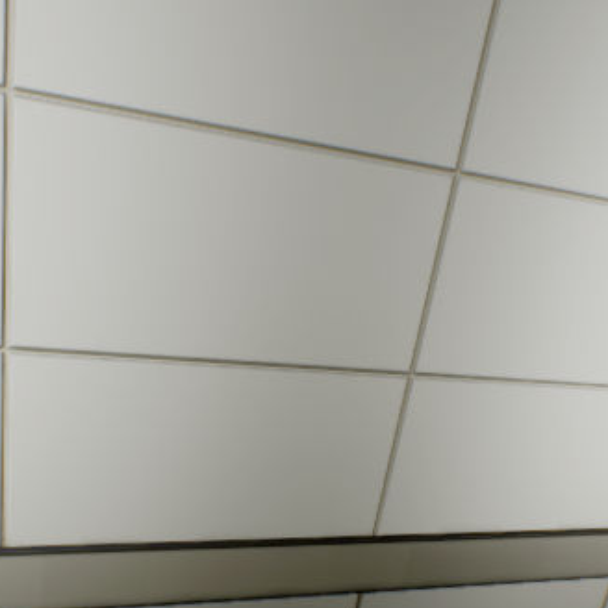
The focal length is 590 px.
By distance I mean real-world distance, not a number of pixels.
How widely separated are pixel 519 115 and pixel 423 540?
44.2 inches

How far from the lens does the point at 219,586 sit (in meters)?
1.44

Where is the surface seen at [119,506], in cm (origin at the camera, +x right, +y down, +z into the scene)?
(-46, 50, 135)

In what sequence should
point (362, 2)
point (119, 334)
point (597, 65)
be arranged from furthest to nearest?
point (597, 65) → point (362, 2) → point (119, 334)

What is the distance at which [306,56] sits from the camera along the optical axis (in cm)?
137

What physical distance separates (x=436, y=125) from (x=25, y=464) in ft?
4.03

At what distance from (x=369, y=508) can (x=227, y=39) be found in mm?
1200

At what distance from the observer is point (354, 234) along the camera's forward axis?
1.47 metres

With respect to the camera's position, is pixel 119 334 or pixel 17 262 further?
pixel 119 334

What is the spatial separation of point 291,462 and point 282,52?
937 millimetres

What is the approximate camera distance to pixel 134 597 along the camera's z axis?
1350 millimetres

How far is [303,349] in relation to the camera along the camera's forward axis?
4.83 ft

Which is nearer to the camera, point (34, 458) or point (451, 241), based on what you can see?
point (34, 458)

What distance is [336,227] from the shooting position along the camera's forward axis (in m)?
1.45

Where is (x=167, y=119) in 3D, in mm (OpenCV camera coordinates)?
(-285, -362, 1274)

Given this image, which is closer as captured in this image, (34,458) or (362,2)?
(34,458)

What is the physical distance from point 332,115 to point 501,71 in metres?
0.43

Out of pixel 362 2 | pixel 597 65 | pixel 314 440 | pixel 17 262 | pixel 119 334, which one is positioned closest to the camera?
pixel 17 262

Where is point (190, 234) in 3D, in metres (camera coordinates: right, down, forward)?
(-0.26, -0.14, 1.33)

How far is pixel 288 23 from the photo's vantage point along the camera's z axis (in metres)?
1.34

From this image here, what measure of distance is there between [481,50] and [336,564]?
1305 millimetres

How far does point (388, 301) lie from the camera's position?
5.05 feet

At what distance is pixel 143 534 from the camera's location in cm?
139
